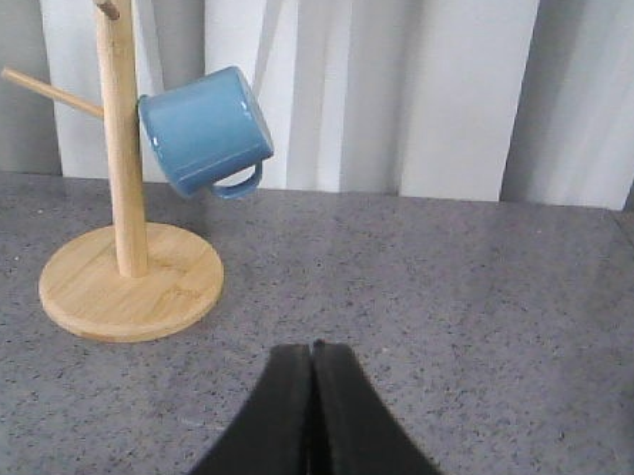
relative depth the surface at (459, 247) wrt the surface at (257, 402): 517 millimeters
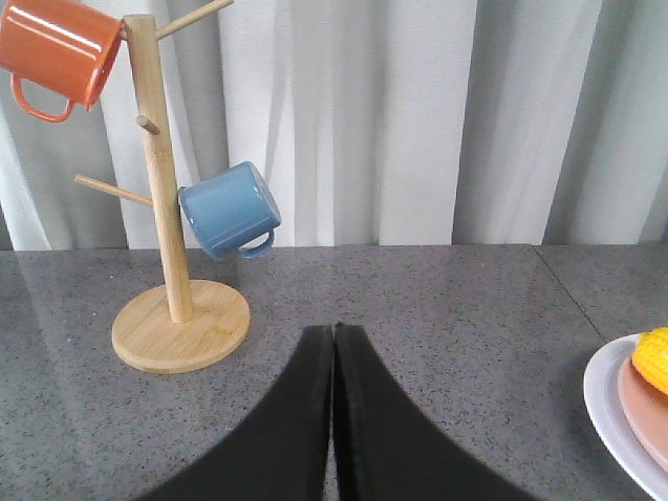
relative depth the surface at (368, 287) wrt the surface at (637, 347): 162 millimeters
